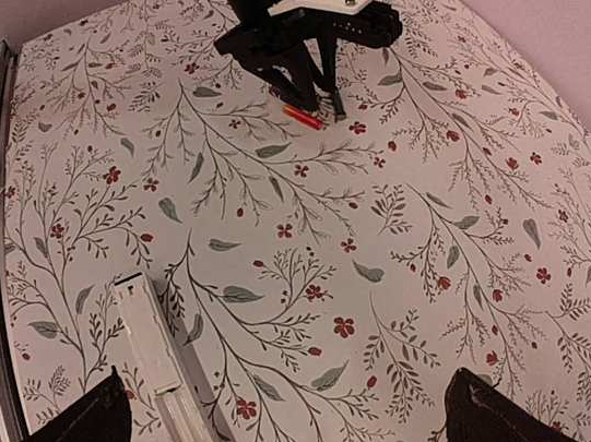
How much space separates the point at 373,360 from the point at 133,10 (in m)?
0.56

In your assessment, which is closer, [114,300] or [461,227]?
[114,300]

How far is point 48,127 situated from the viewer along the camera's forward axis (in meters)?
0.36

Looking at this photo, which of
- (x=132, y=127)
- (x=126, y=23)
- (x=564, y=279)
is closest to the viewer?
(x=564, y=279)

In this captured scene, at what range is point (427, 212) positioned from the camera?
32.4 centimetres

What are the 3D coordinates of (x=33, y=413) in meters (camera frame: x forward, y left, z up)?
(0.227, 0.214, -0.162)

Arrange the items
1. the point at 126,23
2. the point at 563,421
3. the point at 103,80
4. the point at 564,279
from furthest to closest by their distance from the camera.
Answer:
1. the point at 126,23
2. the point at 103,80
3. the point at 564,279
4. the point at 563,421

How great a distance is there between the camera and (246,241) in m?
0.31

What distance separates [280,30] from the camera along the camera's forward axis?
0.858 feet

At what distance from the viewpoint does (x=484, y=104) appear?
39.3cm

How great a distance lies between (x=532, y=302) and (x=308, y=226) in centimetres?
21.7

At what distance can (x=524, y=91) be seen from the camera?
41.2 centimetres

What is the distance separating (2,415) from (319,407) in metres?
0.27

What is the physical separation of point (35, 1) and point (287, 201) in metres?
0.56

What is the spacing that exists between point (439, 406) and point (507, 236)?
16.9cm

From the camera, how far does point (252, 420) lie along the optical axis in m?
0.24

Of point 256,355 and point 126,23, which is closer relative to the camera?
point 256,355

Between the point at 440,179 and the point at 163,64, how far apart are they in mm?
342

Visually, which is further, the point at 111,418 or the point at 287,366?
the point at 287,366

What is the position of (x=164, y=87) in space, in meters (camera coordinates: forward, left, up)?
(0.387, 0.149, 0.151)

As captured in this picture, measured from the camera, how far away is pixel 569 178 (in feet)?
1.15

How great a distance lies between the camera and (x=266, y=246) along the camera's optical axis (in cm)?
30.5

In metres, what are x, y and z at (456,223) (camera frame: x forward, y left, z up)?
(0.320, -0.147, -0.003)
